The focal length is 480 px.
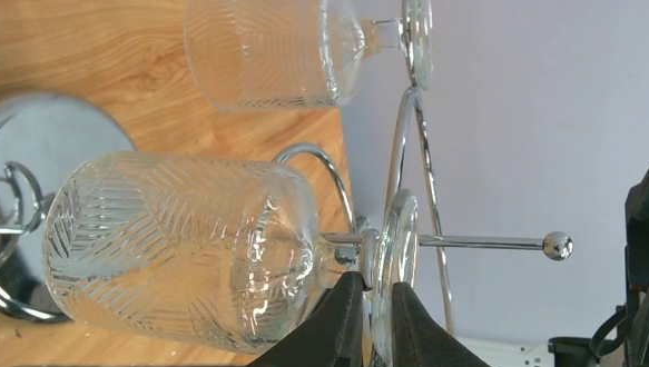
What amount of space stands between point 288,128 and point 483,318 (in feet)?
1.976

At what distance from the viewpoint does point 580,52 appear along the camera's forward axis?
0.702 metres

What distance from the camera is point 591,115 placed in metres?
0.727

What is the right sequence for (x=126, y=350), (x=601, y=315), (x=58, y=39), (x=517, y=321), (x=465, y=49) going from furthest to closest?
(x=517, y=321), (x=601, y=315), (x=465, y=49), (x=126, y=350), (x=58, y=39)

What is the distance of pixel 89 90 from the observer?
1.174ft

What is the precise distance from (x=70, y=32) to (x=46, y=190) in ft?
0.372

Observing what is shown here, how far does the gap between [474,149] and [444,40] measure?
19.0 cm

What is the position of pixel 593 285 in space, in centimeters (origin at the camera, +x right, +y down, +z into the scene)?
(50.1, 18.8, 83.0)

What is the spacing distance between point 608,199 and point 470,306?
34.6cm

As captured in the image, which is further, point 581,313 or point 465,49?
point 581,313

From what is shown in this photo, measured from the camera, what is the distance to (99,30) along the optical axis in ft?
1.205

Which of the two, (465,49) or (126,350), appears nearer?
(126,350)

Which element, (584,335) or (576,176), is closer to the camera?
(576,176)

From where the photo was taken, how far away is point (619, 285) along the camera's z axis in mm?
808

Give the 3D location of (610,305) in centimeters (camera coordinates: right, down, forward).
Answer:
(53.7, 22.8, 83.1)

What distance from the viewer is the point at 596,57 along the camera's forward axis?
2.282ft

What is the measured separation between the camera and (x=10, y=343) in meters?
0.301

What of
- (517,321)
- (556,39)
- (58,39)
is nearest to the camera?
(58,39)

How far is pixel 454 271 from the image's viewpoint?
93.2cm

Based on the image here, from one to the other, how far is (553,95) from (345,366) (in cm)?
77.4

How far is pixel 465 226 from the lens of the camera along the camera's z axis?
2.907 ft

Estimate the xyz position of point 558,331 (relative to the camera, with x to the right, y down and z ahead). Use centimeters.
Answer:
(46.8, 29.7, 89.5)

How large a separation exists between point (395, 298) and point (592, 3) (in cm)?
73.0
